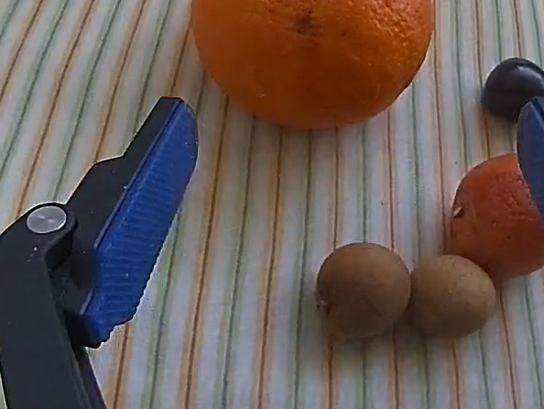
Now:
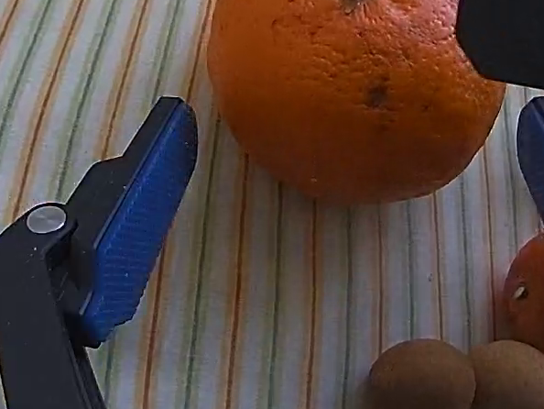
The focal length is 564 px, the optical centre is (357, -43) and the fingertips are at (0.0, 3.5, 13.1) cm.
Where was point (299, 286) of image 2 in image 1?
[265, 195]
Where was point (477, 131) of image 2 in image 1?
[399, 59]
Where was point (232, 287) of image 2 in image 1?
[208, 198]
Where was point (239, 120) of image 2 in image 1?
[216, 67]
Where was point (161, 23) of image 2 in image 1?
[160, 2]
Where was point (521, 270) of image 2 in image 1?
[461, 194]
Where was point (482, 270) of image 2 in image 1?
[431, 194]
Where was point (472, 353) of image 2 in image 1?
[419, 262]
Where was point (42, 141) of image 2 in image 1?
[64, 92]
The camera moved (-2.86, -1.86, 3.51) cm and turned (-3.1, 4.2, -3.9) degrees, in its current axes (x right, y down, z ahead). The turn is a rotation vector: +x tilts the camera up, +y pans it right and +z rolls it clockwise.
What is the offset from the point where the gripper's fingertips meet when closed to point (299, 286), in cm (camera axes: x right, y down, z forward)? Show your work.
Same point in image 1: (265, 195)
Lens distortion: too large to triangulate
Estimated depth: about 11.7 cm
Right of the camera: about -1.4 cm
Down from the camera: about 7.8 cm
From the fingertips = (right, down, depth) - fingertips = (-1.4, 7.8, 11.7) - (0.0, 3.5, 13.1) = (-1.4, 4.3, -1.4) cm
Is that point where the fingertips would close? no
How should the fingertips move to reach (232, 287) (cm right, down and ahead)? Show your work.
Same point in image 1: (208, 198)
Lens distortion: too large to triangulate
Estimated depth: about 11.1 cm
Right of the camera: about -2.9 cm
Down from the camera: about 7.6 cm
From the fingertips = (right, down, depth) - fingertips = (-2.9, 7.6, 11.1) - (0.0, 3.5, 13.1) = (-2.9, 4.1, -2.0) cm
Is that point where the fingertips would close? no
